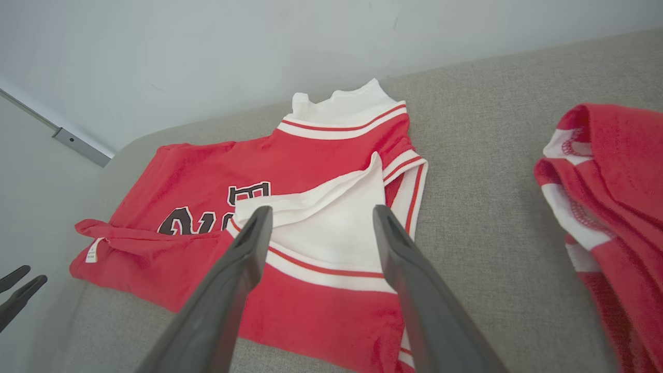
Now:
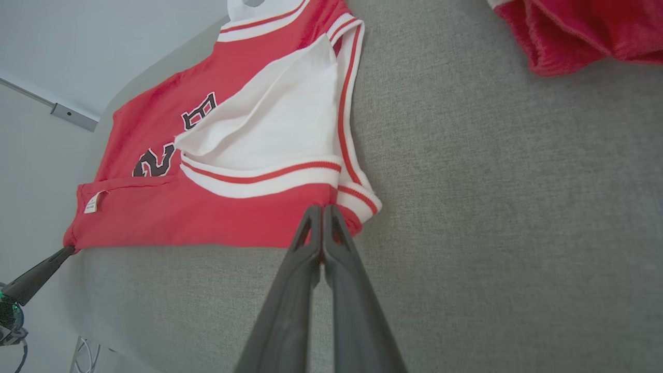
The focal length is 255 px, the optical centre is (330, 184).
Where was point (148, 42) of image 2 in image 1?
[173, 96]
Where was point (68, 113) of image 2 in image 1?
[71, 139]
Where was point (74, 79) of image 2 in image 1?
[87, 108]
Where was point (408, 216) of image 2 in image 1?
out of view
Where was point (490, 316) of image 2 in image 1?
out of view
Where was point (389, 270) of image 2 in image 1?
out of view
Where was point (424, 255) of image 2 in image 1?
out of view
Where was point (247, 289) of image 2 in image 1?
out of view
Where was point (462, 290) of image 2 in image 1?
out of view
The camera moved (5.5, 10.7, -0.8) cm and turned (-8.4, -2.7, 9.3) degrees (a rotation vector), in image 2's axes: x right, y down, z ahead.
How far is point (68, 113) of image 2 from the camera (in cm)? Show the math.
Match in image 1: (71, 139)
Lens distortion: too large to triangulate
Depth ≈ 79.0 cm
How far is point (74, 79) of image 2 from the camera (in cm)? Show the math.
Match in image 1: (87, 108)
Lens distortion: too large to triangulate
Depth ≈ 73.6 cm
